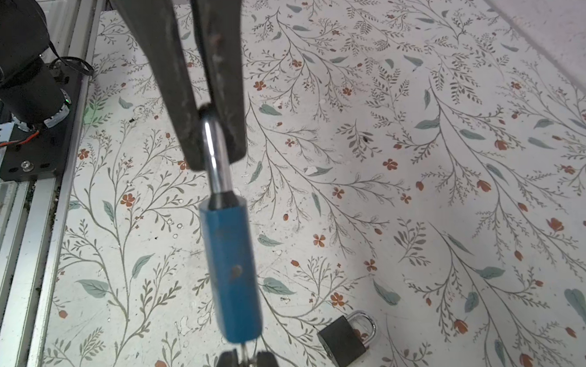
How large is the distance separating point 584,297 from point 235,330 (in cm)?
38.4

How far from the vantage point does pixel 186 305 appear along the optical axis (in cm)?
25.9

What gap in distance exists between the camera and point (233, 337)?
75 millimetres

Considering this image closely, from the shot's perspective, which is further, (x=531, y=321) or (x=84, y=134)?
(x=84, y=134)

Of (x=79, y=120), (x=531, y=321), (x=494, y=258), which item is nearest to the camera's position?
(x=531, y=321)

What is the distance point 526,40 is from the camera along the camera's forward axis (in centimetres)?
56.9

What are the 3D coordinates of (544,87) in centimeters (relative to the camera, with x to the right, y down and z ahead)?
(35.9, -12.9, 49.9)

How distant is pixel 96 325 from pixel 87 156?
19.6cm

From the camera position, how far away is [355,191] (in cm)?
35.3

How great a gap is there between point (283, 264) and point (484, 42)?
1.642 feet

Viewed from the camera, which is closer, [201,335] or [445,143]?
[201,335]

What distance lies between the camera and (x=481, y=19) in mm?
589

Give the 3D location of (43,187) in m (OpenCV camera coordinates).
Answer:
(-0.289, 0.004, 0.301)

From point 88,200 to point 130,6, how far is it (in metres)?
0.311

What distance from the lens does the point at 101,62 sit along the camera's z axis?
426mm

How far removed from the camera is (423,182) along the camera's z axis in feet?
1.224

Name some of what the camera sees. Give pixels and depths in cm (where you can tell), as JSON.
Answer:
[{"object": "small key", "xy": [246, 363]}, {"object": "black padlock", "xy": [346, 339], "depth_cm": 25.5}]

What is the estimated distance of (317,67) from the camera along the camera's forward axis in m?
0.471
